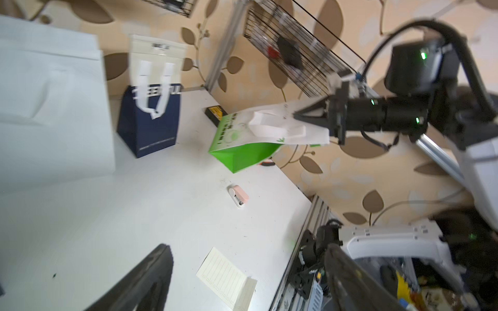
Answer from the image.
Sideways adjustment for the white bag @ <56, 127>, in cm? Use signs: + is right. -33.5
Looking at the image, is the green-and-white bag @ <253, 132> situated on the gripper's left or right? right
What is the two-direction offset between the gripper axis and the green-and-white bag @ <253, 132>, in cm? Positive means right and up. (1.1, -3.8)
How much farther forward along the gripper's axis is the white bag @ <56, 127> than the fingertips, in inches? 9.0
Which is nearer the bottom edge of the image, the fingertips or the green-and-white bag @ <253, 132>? the fingertips
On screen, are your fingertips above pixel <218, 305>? yes
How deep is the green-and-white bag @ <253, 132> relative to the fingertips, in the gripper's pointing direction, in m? 0.288
